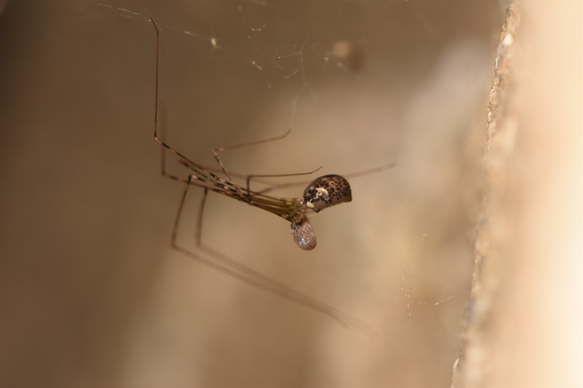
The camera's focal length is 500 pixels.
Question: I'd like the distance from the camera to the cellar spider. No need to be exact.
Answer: 4 centimeters

